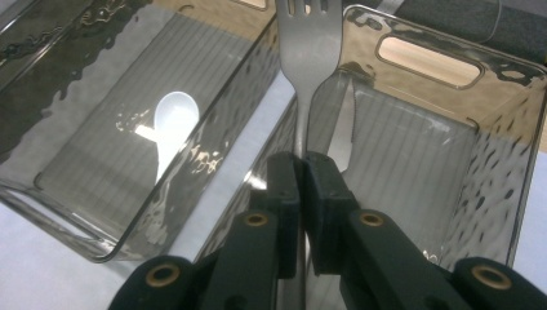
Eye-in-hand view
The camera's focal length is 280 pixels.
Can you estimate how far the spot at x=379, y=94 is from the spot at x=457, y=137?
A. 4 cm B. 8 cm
B
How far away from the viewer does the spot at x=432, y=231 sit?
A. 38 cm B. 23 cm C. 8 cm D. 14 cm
B
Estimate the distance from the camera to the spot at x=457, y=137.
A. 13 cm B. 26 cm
B
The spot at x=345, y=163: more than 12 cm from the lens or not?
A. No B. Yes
B
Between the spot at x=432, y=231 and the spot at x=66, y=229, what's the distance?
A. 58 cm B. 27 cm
B
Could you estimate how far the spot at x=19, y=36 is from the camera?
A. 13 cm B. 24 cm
B
